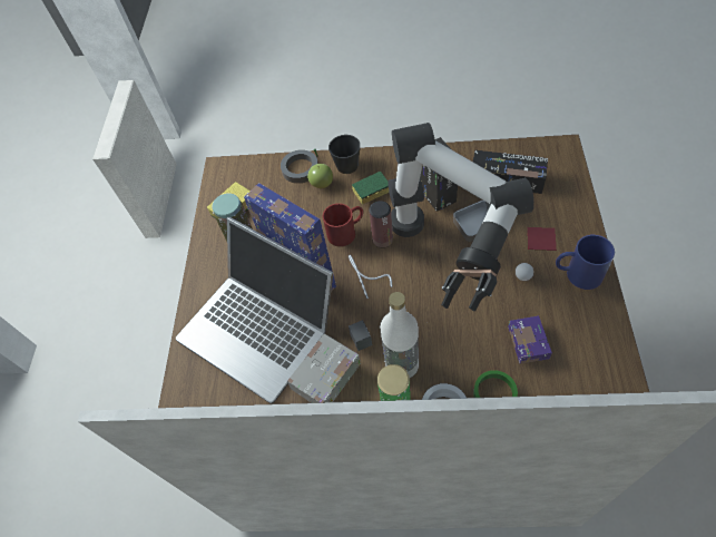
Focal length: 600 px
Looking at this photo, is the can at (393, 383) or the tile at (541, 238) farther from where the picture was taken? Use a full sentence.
Seen from the camera, of the can at (393, 383) and the tile at (541, 238) the further one is the tile.

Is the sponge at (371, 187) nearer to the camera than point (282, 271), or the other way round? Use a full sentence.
Between point (282, 271) and the sponge at (371, 187), the one that comes first in depth is point (282, 271).

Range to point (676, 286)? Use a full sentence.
The distance from the camera to point (676, 286) is 2.35 meters.

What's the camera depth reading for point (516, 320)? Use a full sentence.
The distance from the camera to point (516, 320) is 1.37 meters.

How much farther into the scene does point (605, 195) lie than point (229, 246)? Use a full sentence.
The extra depth of point (605, 195) over point (229, 246) is 1.16 meters.

